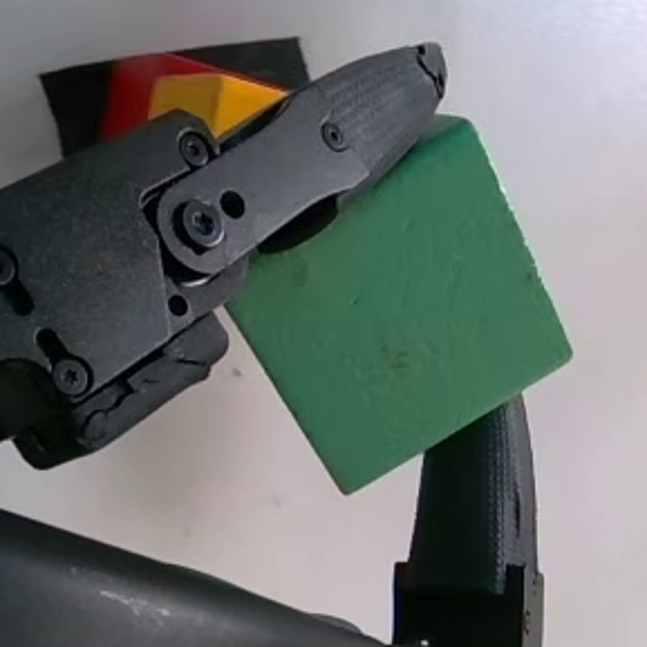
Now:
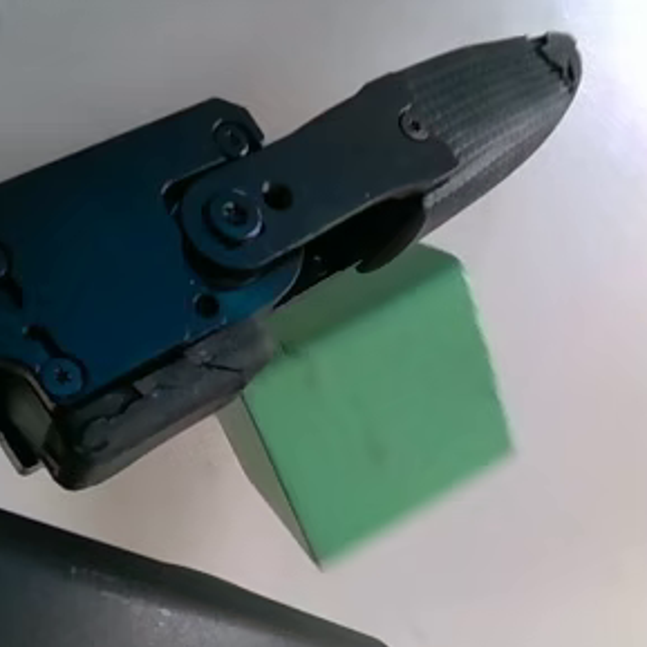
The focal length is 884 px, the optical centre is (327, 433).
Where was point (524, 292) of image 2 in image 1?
[510, 112]
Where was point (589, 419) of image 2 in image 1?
[607, 229]
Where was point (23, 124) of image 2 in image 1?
out of view
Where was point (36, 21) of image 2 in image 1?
out of view
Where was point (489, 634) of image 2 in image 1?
[556, 469]
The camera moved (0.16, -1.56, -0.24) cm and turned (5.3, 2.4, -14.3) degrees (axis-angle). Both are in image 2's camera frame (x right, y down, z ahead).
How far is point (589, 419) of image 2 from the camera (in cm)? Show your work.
In image 1: (607, 229)
Lens distortion: small
Without the rotation = (607, 229) rotated by (-5.3, -2.4, 14.3) degrees = (594, 383)
Parallax in y = 383 - 419 = -36 px
Pixels from centre = 383 - 433 = -50 px
Depth = (focal length * move down - pixels from centre * move ahead) / parallax = (884 * (-1.56) - (-50) * (-0.24)) / (-36) = (-1379.04 - 12) / (-36) = -1391.04 / (-36) = 38.6 cm
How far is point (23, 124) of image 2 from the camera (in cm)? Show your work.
In image 1: out of view, so can't triangulate
Depth by eye ≈ 25.4 cm
